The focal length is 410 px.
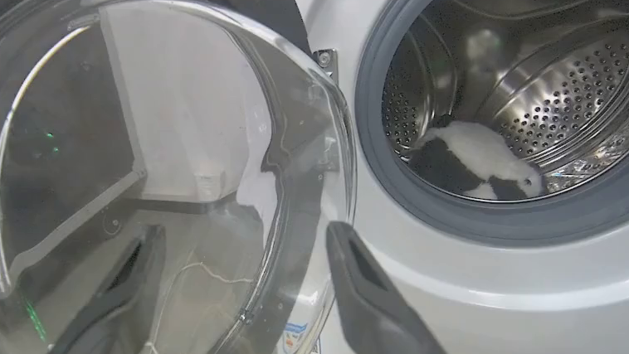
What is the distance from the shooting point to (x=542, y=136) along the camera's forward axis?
0.761m

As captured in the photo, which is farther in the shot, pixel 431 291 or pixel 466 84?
pixel 466 84

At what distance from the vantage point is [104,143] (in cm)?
20.7

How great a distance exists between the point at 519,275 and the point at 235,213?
0.407 meters

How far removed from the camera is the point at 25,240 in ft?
0.587

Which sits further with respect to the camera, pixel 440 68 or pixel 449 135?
pixel 440 68

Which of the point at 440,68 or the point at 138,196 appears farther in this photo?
the point at 440,68

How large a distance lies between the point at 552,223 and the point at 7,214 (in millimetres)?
522

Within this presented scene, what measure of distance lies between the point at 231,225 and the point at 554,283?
0.432 metres

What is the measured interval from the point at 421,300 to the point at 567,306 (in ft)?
0.527

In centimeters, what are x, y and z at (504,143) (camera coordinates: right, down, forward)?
(30.4, -5.3, 71.3)

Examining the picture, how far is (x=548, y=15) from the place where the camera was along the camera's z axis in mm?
712

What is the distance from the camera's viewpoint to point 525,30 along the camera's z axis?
74.5 cm

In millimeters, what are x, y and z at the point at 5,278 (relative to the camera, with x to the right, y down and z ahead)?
(-149, 49, 172)

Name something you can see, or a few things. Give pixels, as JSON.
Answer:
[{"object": "bulging clear glass bowl", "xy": [120, 204]}]

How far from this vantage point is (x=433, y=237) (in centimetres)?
52.7

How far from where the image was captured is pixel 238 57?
247 mm

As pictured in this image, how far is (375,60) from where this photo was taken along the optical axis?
455 mm
